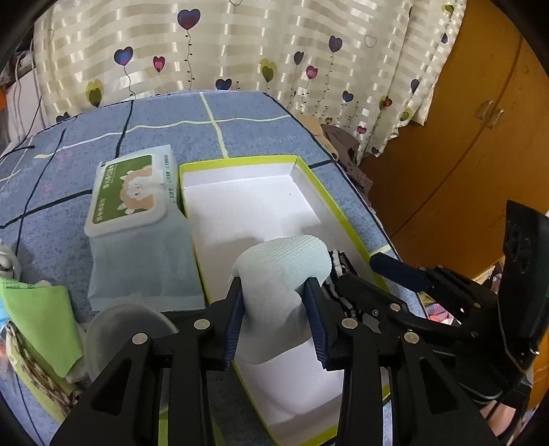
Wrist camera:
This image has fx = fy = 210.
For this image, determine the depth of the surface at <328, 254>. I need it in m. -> 0.123 m
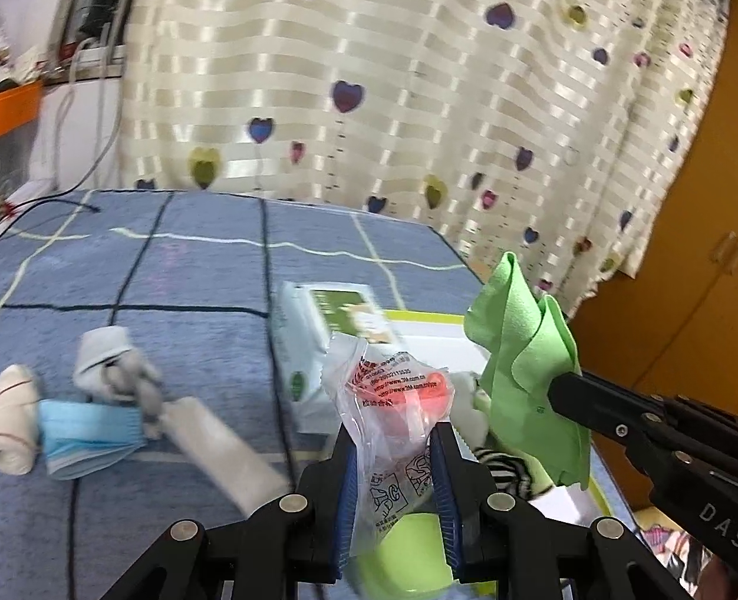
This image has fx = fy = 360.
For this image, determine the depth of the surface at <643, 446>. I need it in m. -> 0.093 m
